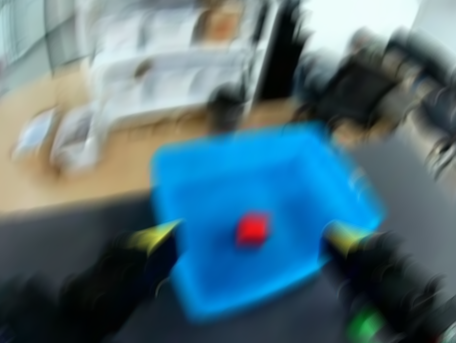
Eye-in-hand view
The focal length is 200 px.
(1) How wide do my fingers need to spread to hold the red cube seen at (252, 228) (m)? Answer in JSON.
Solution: {"value_m": 0.033}
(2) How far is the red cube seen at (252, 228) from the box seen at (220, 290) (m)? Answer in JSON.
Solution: {"value_m": 0.079}
